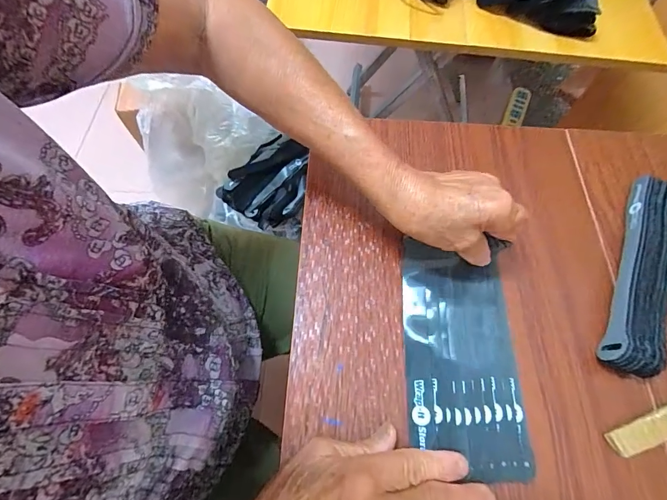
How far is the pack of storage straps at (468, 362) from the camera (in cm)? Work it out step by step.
Opposite edges: (460, 258), (473, 482)
Physical size ≈ 18.1 cm
Size in pixels = sqrt((473 - 460)^2 + (482 - 258)^2) = 224 px
Focal length ≈ 360 px
Distance = focal length * physical size / size in pixels = 360 * 18.1 / 224 = 29.1 cm
